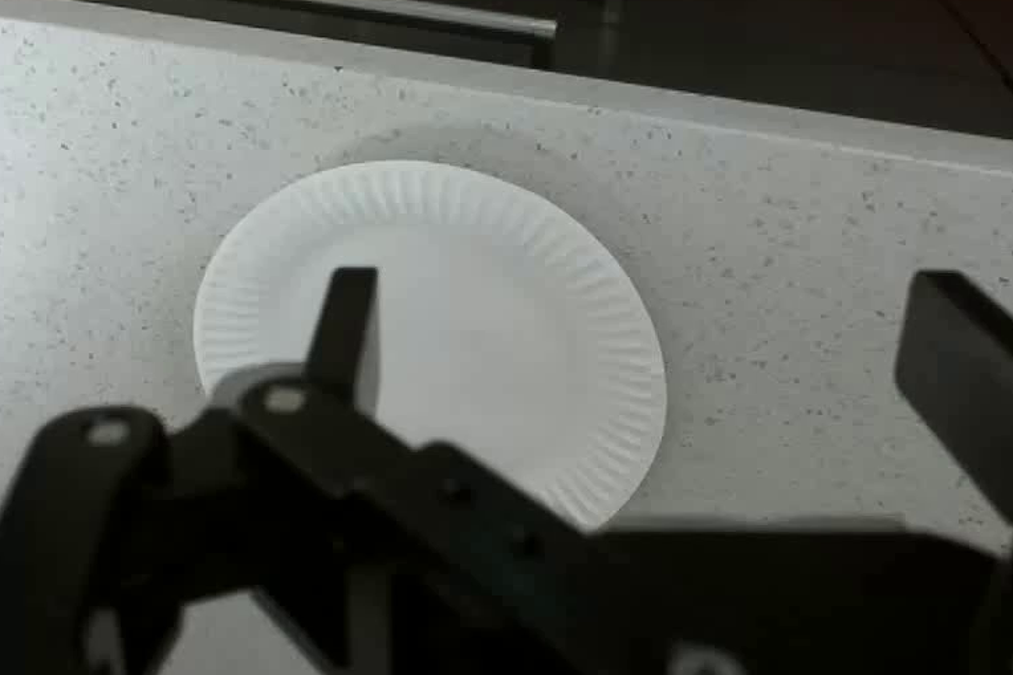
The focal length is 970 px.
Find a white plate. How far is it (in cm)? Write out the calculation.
Position in the image: (517, 333)
Opposite edges: (226, 238), (664, 398)
Span in pixels = √((664 − 226)² + (398 − 238)²) = 466 px
Real span ≈ 20.9 cm
Depth = focal length × real span ÷ span in pixels = 970 × 20.9 ÷ 466 = 43.5 cm
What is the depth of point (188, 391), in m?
0.512
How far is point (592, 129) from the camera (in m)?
0.396
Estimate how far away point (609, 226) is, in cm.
41.2
